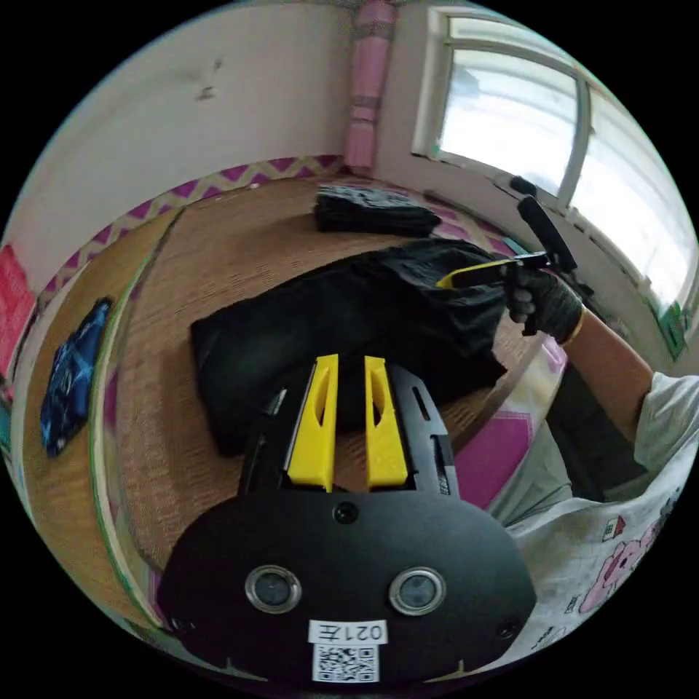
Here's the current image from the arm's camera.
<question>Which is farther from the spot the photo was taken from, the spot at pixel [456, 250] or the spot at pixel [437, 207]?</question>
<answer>the spot at pixel [437, 207]</answer>
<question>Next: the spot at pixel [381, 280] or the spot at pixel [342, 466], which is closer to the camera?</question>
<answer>the spot at pixel [342, 466]</answer>
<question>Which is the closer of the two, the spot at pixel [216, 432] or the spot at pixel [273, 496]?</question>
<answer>the spot at pixel [273, 496]</answer>
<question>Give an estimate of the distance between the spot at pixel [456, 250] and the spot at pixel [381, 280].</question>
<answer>roughly 37 cm</answer>
